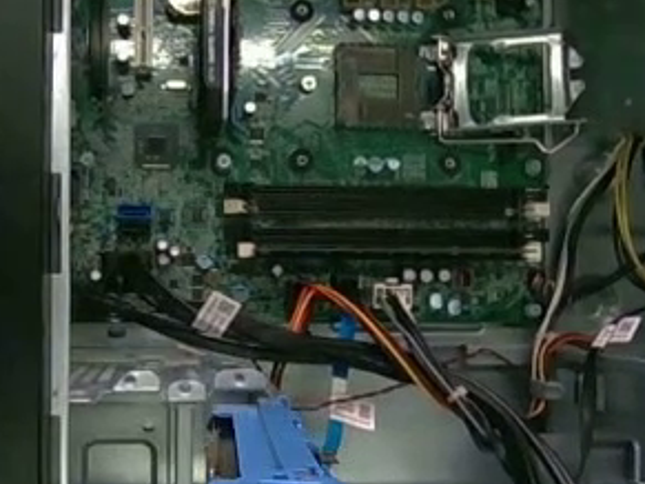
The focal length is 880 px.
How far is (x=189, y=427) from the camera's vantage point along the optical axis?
433mm

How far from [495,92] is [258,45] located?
0.121 meters

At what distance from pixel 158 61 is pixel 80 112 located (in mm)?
45

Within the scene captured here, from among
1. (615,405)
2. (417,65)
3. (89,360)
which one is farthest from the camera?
(417,65)

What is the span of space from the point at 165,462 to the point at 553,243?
227 millimetres

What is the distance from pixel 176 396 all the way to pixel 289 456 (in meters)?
0.124

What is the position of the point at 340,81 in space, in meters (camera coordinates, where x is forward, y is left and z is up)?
(0.443, -0.008, 0.079)

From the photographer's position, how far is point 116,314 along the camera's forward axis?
372mm

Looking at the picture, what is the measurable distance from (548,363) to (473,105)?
13.2 cm

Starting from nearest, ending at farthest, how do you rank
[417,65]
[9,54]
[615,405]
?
[9,54], [615,405], [417,65]

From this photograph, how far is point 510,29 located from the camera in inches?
17.42

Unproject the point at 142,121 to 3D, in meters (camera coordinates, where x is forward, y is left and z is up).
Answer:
(0.425, 0.088, 0.059)

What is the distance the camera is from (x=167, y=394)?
28.4cm

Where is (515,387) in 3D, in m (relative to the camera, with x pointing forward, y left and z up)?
(0.459, -0.097, -0.074)

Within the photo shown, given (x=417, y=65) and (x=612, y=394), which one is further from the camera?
(x=417, y=65)

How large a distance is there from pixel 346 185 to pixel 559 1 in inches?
5.70

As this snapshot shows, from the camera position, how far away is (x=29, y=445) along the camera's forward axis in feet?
0.848

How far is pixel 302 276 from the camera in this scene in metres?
0.430

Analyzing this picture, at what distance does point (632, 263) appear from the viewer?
0.436m

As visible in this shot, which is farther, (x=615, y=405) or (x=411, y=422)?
(x=411, y=422)

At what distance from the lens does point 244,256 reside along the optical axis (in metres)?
0.411

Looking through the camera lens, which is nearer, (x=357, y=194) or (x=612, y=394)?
(x=612, y=394)

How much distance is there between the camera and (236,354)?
37.1 centimetres
